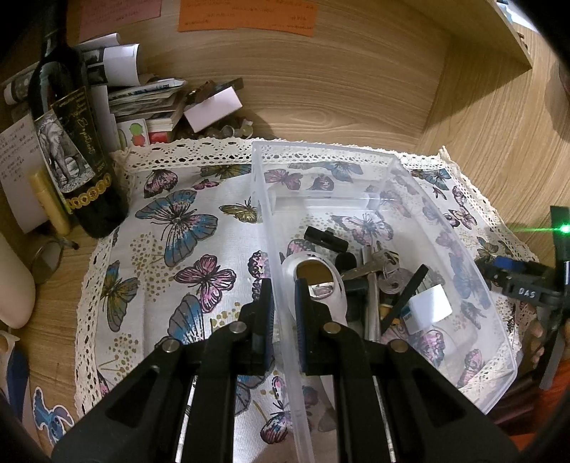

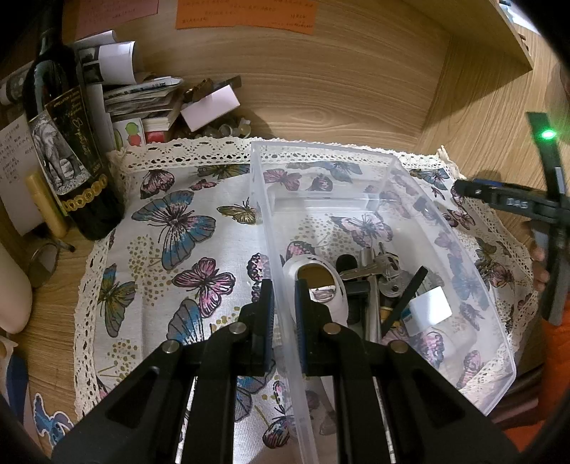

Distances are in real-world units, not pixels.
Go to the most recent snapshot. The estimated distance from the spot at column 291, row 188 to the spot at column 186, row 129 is 0.16 meters.
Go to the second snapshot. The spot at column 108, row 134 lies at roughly 0.16 meters from the camera.
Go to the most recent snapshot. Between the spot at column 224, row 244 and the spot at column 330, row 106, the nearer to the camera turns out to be the spot at column 224, row 244.
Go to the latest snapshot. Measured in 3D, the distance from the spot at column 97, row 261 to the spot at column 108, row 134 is 0.14 meters.
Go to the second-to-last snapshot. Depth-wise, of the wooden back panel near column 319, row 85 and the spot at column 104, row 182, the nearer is the spot at column 104, row 182.
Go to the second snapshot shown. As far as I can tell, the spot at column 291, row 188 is 0.24 meters from the camera.
